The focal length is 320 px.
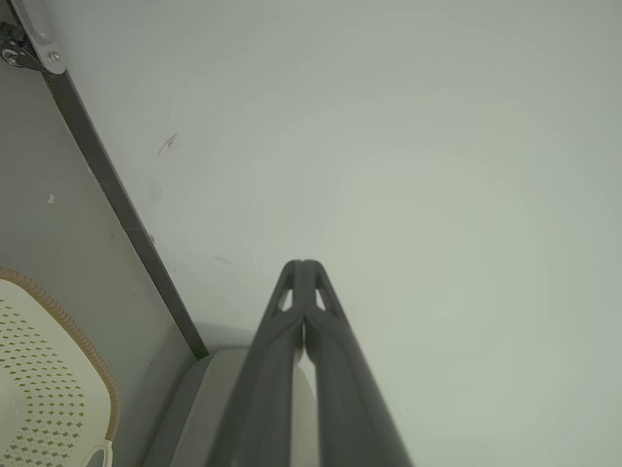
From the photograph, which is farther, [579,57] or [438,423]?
[438,423]

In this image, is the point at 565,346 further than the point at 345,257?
Yes

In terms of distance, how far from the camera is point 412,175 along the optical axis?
0.555 metres

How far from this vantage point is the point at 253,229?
0.645m

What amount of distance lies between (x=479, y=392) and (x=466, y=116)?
0.741 m

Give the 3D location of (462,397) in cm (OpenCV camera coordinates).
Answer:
(41.6, 45.0, 87.3)

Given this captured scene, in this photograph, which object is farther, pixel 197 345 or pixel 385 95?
pixel 197 345

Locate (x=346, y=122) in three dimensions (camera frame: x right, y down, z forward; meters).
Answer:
(0.058, -0.182, 0.515)

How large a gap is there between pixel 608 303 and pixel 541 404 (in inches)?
14.67

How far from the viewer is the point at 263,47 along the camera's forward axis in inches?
18.28

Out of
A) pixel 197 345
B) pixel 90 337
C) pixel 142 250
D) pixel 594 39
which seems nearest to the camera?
pixel 594 39

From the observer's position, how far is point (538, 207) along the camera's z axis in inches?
22.35

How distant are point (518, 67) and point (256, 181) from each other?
1.487 ft

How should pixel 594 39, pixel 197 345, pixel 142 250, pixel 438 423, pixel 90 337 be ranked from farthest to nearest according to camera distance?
pixel 438 423 → pixel 197 345 → pixel 142 250 → pixel 90 337 → pixel 594 39

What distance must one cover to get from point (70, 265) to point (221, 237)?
0.873ft

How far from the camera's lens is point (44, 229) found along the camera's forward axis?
49.1 centimetres

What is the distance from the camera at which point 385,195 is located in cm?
58.0

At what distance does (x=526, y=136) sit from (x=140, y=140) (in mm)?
658

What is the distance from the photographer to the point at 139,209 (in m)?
0.640

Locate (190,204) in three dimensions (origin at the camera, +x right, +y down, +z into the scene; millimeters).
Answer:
(-239, -57, 625)

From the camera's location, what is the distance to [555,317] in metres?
0.697

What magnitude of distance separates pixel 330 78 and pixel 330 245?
12.29 inches

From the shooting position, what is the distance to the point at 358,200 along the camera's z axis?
590mm
